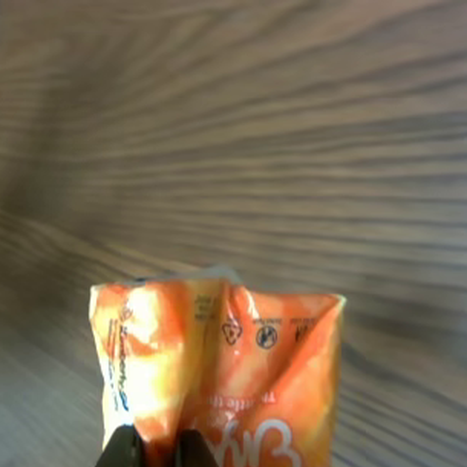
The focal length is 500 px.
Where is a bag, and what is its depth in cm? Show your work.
Location: (219, 352)
Opposite edges: (103, 400), (334, 418)
Apparent span = √((334 - 103)² + (418 - 400)²) = 232 px
Real span ≈ 4.6 cm
Depth = focal length × real span / apparent span = 500 × 4.6 / 232 = 9.9 cm
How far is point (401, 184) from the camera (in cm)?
16.9
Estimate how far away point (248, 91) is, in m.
0.22
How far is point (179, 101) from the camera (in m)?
0.25
